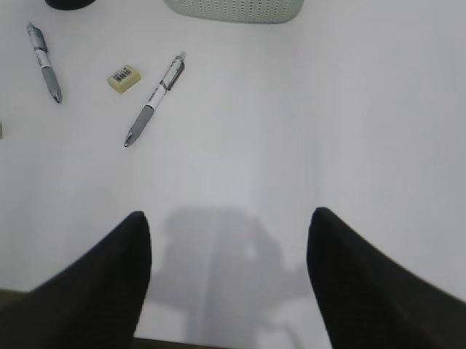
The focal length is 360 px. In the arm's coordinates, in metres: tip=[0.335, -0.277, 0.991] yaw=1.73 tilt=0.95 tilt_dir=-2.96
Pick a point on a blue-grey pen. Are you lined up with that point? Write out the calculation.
Blue-grey pen: at (44, 61)
Where the gripper would land if it went straight down: (235, 316)
Offset right in the image ≈ -0.222 m
Offset up in the image ≈ 0.282 m
Image right, in the arm's axes = (cos(yaw), sin(yaw)) = (cos(1.73), sin(1.73)) = (-0.159, 0.987)
Image up, in the arm's axes = (-sin(yaw), cos(yaw)) = (-0.987, -0.159)
Move = offset right × image right + offset up × image up = -0.222 × (-0.159, 0.987) + 0.282 × (-0.987, -0.159) = (-0.243, -0.264) m
Goal = tip + move = (0.335, -0.277) + (-0.243, -0.264) = (0.092, -0.541) m
Length of the move = √((-0.243)² + (-0.264)²) = 0.359 m
Lined up (within 0.02 m)? 0.359 ≥ 0.02, so no
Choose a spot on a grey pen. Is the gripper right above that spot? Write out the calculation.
Grey pen: at (154, 98)
Where the gripper would land if it went straight down: (235, 316)
Offset right in the image ≈ -0.087 m
Offset up in the image ≈ 0.226 m
Image right, in the arm's axes = (cos(yaw), sin(yaw)) = (cos(1.73), sin(1.73)) = (-0.159, 0.987)
Image up, in the arm's axes = (-sin(yaw), cos(yaw)) = (-0.987, -0.159)
Move = offset right × image right + offset up × image up = -0.087 × (-0.159, 0.987) + 0.226 × (-0.987, -0.159) = (-0.209, -0.122) m
Goal = tip + move = (0.335, -0.277) + (-0.209, -0.122) = (0.126, -0.399) m
Length of the move = √((-0.209)² + (-0.122)²) = 0.242 m
Lined up (within 0.02 m)? 0.242 ≥ 0.02, so no
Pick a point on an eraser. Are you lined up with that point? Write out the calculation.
Eraser: at (124, 77)
Where the gripper would land if it went straight down: (235, 316)
Offset right in the image ≈ -0.123 m
Offset up in the image ≈ 0.255 m
Image right, in the arm's axes = (cos(yaw), sin(yaw)) = (cos(1.73), sin(1.73)) = (-0.159, 0.987)
Image up, in the arm's axes = (-sin(yaw), cos(yaw)) = (-0.987, -0.159)
Move = offset right × image right + offset up × image up = -0.123 × (-0.159, 0.987) + 0.255 × (-0.987, -0.159) = (-0.232, -0.162) m
Goal = tip + move = (0.335, -0.277) + (-0.232, -0.162) = (0.103, -0.439) m
Length of the move = √((-0.232)² + (-0.162)²) = 0.283 m
Lined up (within 0.02 m)? 0.283 ≥ 0.02, so no
